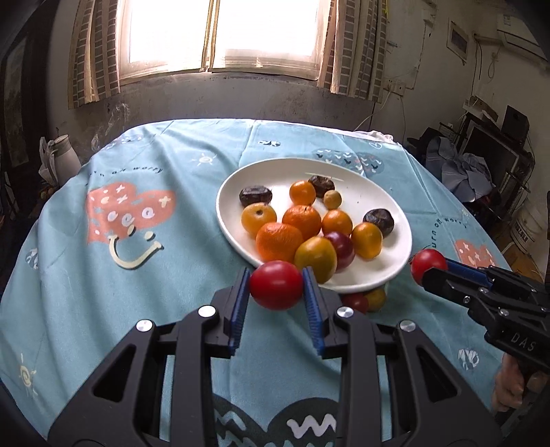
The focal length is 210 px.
Query: What depth would a depth sensor at the camera report for point (331, 217)?
Result: I'd estimate 23.4 cm.
Query: Is point (202, 138) more than 90 cm from where the picture was taken? Yes or no?
Result: No.
Query: Estimate depth: the white plate at pixel (371, 193).
Result: The camera is 32.1 cm from the white plate at pixel (371, 193).
Query: What's the range from the camera to the light blue cloth at pixel (172, 165)?
Result: That's 30.4 cm.
Query: Need to know the nearer one: the desk at pixel (144, 303) or point (295, 212).
Result: Closer: the desk at pixel (144, 303)
Query: Give me the direct distance from point (331, 217) to the light blue cloth at pixel (172, 165).
Result: I'd say 25.3 cm.
Query: Distance from the white plate at pixel (371, 193) to the desk at pixel (144, 303)?
Result: My estimate is 34.6 cm.
